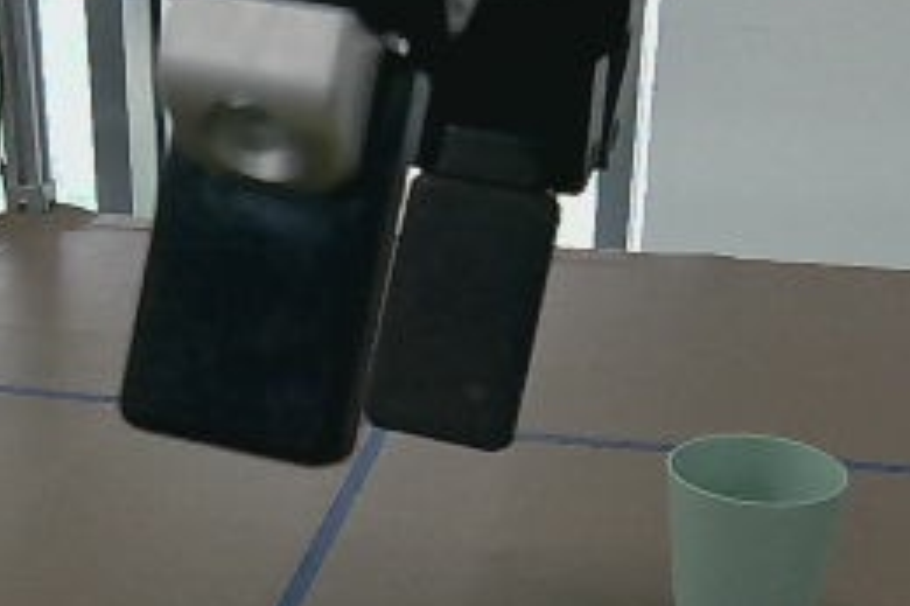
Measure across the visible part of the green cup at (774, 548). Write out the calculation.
Actual size ≈ 6.7 cm
Opposite edges: (673, 548), (831, 548)
Apparent size = 831 − 673 = 158 px
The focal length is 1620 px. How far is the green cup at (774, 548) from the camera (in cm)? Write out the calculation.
Distance from the camera = focal length × actual size ÷ apparent size = 1620 × 6.7 ÷ 158 = 68.7 cm
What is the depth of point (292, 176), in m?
0.132
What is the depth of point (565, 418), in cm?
98.0
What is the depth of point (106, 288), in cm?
119.7
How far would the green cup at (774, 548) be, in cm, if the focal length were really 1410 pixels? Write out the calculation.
Distance from the camera = focal length × actual size ÷ apparent size = 1410 × 6.7 ÷ 158 = 59.8 cm
